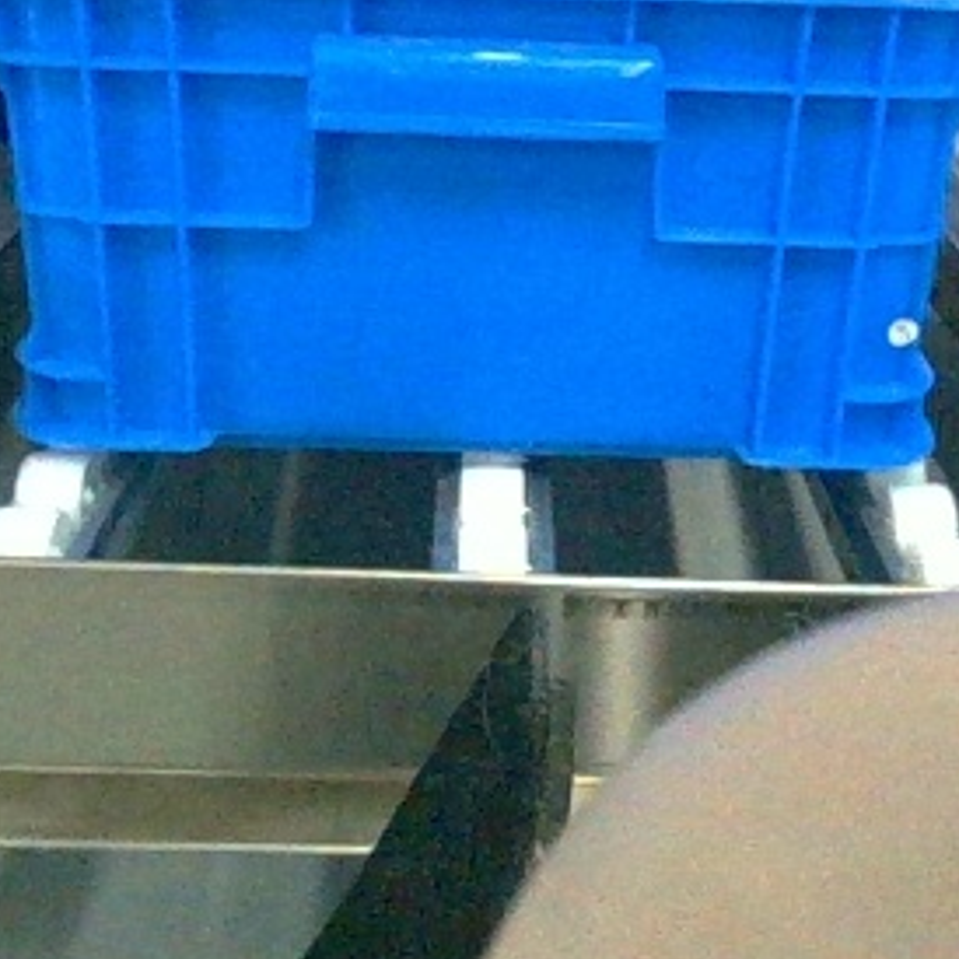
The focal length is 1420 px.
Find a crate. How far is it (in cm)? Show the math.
Pixel: (404, 155)
Endpoints: (14, 148), (945, 172)
Apparent size = √((945 − 14)² + (172 − 148)²) = 931 px
Actual size ≈ 28.4 cm
Depth = focal length × actual size ÷ apparent size = 1420 × 28.4 ÷ 931 = 43.3 cm
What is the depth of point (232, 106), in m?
0.418
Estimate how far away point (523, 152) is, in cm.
42.9
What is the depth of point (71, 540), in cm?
44.4
